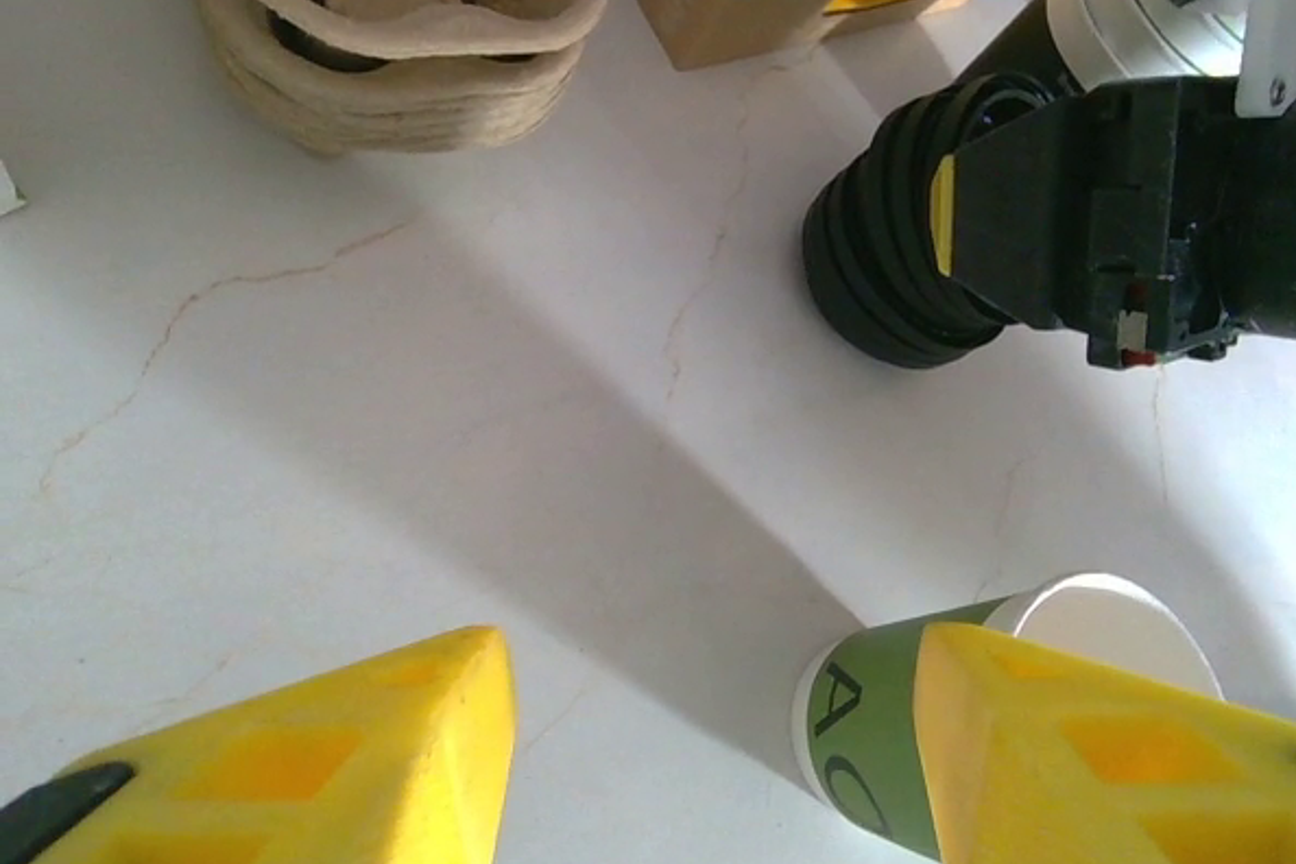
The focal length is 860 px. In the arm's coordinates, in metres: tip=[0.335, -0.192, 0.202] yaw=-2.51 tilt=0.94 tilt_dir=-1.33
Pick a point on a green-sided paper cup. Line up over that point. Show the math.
Green-sided paper cup: pixel (856, 734)
Where the gripper would land: (417, 696)
Error right in the image ≈ 0.121 m
Error up in the image ≈ -0.011 m
Image right, in the arm's axes = (cos(yaw), sin(yaw)) = (cos(-2.51), sin(-2.51)) = (-0.807, -0.590)
Image up, in the arm's axes = (-sin(yaw), cos(yaw)) = (0.590, -0.807)
Move = error right * image right + error up * image up = 0.121 * (-0.807, -0.590) + (-0.011) * (0.590, -0.807) = (-0.104, -0.063) m
Target = tip + move = (0.335, -0.192) + (-0.104, -0.063) = (0.231, -0.255) m
Length of the move = sqrt((-0.104)^2 + (-0.063)^2) = 0.122 m
Already lined up (within 0.02 m)? 0.122 >= 0.02, so no
